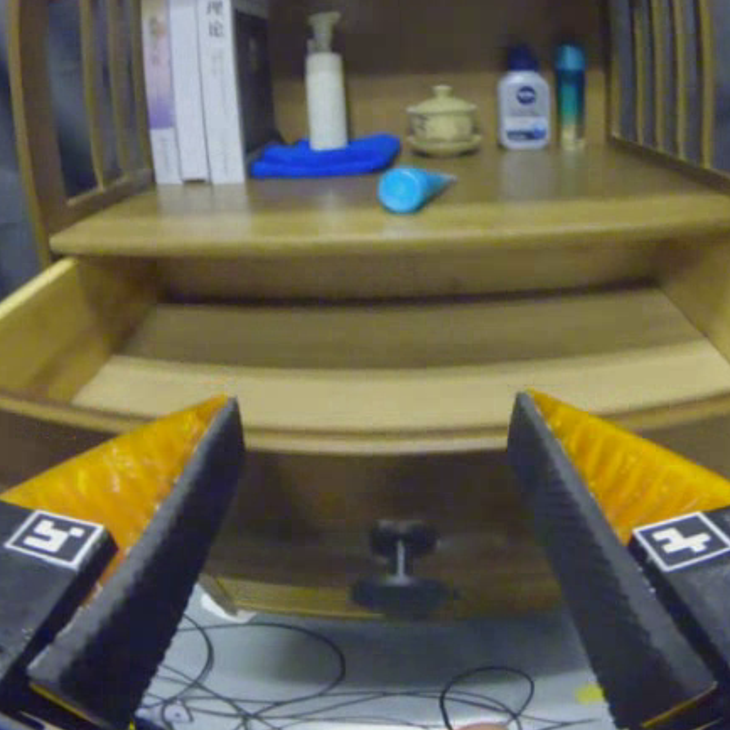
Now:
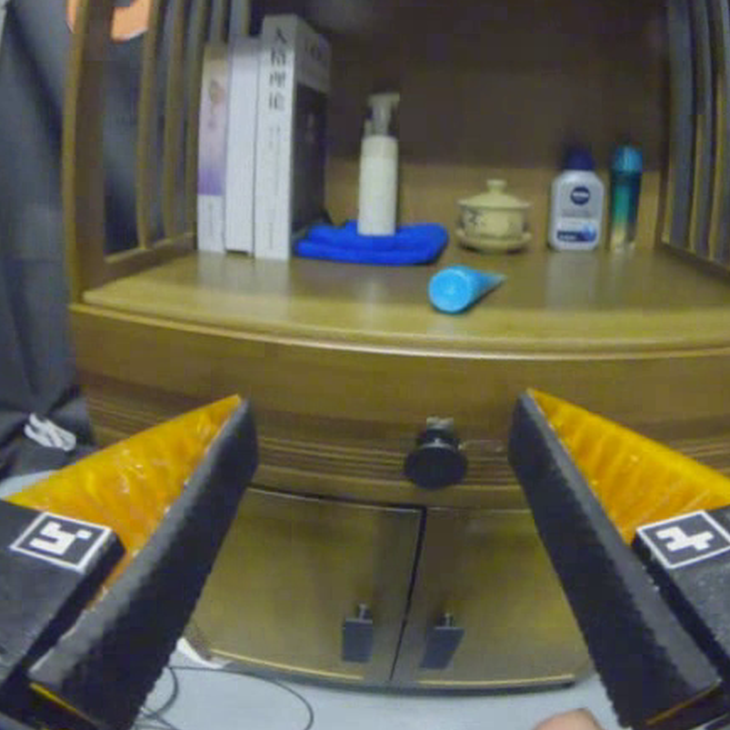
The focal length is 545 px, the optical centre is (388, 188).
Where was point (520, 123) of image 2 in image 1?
[459, 33]
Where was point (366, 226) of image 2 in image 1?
[318, 142]
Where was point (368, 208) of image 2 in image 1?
[318, 124]
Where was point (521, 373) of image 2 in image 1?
[480, 263]
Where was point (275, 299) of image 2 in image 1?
[237, 218]
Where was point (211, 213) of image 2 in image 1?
[165, 146]
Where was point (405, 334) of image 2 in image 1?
[364, 236]
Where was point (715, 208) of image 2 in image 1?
[660, 103]
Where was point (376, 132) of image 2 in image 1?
[319, 50]
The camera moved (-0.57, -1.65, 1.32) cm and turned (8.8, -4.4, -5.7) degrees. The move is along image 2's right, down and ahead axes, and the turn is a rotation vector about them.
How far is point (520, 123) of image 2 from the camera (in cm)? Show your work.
In image 1: (459, 33)
Lens distortion: too large to triangulate
Estimated depth ≈ 63.2 cm
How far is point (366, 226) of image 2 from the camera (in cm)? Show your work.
In image 1: (318, 142)
Lens distortion: small
Corrected for the turn = (318, 142) rotated by (-8.8, 4.4, 5.7) degrees = (361, 221)
Parallax in x = 361 − 366 = -5 px, too small to triangulate
Estimated depth ≈ 59.7 cm
